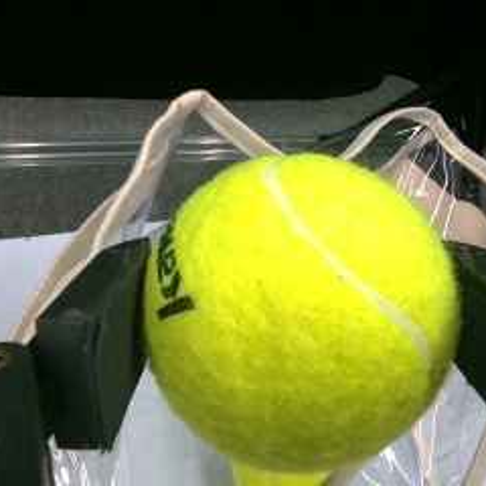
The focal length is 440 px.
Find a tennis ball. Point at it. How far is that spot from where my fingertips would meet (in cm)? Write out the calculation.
Where the fingertips would meet: at (291, 268), depth ~ 11.2 cm
Tennis ball: at (302, 298), depth ~ 7.0 cm
Forward = object depth - fingertip depth = 7.0 - 11.2 = -4.2 cm
Right of the fingertips ~ -0.2 cm
Down from the fingertips ~ 0.2 cm
Distance = sqrt(forward**2 + right**2 + down**2) = sqrt((-4.2)**2 + (-0.2)**2 + 0.2**2) = 4.2 cm
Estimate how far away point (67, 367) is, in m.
0.07
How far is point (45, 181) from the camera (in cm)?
117.7
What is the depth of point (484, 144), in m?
1.48
